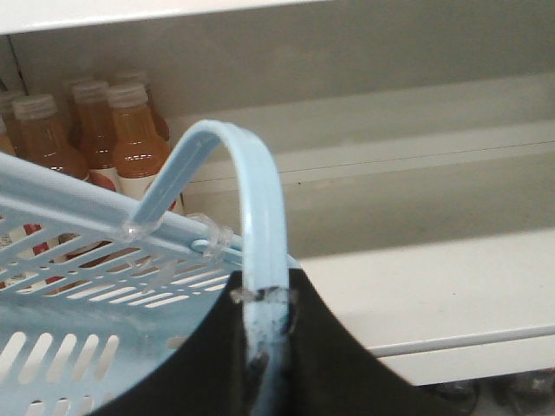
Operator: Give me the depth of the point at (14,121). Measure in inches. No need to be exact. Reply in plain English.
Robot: The point at (14,121) is at a depth of 16 in.
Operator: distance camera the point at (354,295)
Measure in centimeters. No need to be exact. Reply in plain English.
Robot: Measured from the camera, the point at (354,295) is 42 cm away.
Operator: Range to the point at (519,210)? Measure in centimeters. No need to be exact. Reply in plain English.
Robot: The distance between the lens and the point at (519,210) is 54 cm.
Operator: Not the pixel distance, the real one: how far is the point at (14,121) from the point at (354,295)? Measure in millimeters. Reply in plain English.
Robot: From the point at (14,121) to the point at (354,295) it is 368 mm.
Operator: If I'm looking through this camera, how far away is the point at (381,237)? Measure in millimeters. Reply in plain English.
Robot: Seen from the camera, the point at (381,237) lies at a depth of 504 mm.
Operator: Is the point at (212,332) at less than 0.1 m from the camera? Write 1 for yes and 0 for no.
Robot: 1
